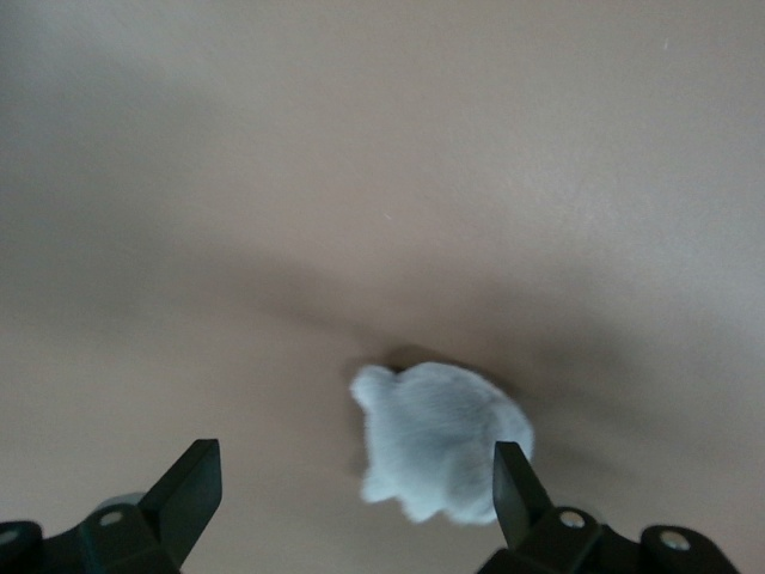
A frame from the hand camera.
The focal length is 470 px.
### From the tips of the fingers, how far is it to the small pale grey plush toy? Reply in plain English.
Distance from the fingertips to the small pale grey plush toy: 110 millimeters.

